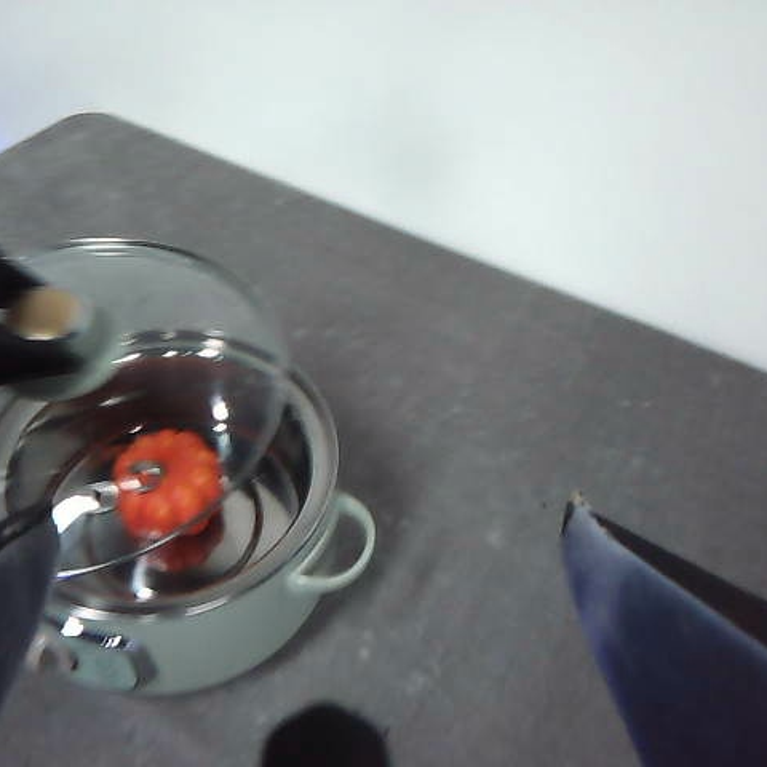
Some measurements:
- Determine how far the end effector tips are from the pot at pixel (245,631). Use a full sentence.
- Measured from the fingertips, the pot at pixel (245,631) is 344 mm away.
- Determine how far the end effector tips are from the orange-red pumpkin at pixel (170,484). Use a full sentence.
- Measured from the fingertips, the orange-red pumpkin at pixel (170,484) is 385 mm away.
